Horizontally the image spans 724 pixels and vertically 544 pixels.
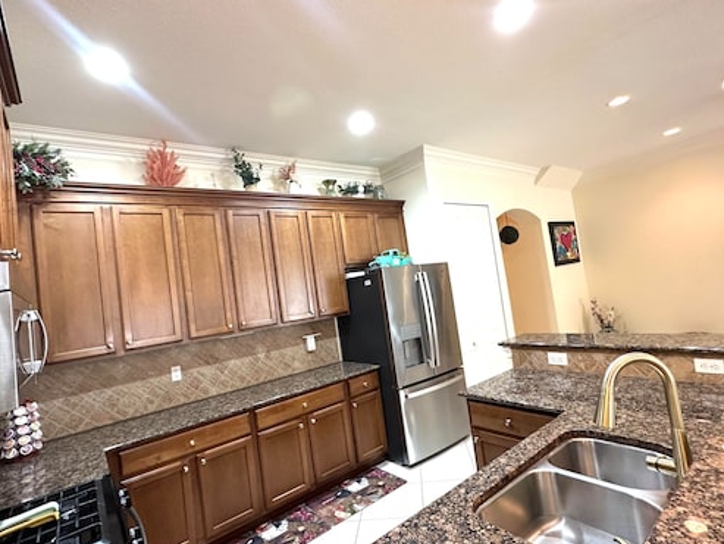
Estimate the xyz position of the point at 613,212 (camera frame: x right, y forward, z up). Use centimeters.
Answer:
(362, 544, 86)

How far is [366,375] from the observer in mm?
3226

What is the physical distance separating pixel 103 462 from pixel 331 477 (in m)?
1.62

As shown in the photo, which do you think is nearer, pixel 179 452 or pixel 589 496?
pixel 589 496

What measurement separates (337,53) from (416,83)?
2.16 feet

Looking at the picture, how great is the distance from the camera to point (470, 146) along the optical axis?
12.7 feet

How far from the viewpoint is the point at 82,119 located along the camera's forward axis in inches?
95.0

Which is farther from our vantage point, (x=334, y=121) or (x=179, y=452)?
(x=334, y=121)

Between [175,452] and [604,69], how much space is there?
12.5 ft

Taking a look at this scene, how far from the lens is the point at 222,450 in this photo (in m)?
2.43

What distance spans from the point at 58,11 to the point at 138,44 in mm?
314

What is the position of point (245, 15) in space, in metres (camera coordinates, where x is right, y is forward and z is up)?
(-0.53, 1.72, 1.17)

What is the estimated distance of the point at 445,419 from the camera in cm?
337

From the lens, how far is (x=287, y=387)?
9.63ft

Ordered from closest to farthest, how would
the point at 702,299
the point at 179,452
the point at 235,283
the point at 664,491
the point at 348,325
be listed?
the point at 664,491 < the point at 179,452 < the point at 235,283 < the point at 348,325 < the point at 702,299

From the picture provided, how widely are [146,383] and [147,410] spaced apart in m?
0.19

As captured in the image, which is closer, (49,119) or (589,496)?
(589,496)

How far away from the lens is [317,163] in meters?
3.77

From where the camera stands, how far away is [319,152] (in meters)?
3.51

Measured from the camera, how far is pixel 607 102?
323cm

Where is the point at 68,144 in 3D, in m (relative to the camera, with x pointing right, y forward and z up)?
(-2.00, 2.56, 0.86)

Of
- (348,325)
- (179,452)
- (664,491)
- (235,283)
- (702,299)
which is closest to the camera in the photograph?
(664,491)

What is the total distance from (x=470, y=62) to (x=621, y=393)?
202 cm
